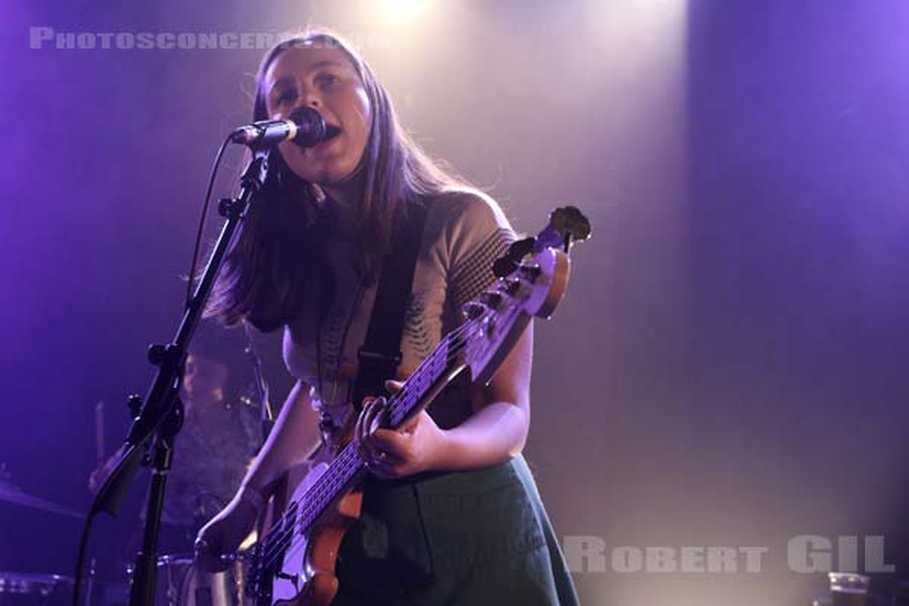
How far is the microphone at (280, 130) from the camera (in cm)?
225.0
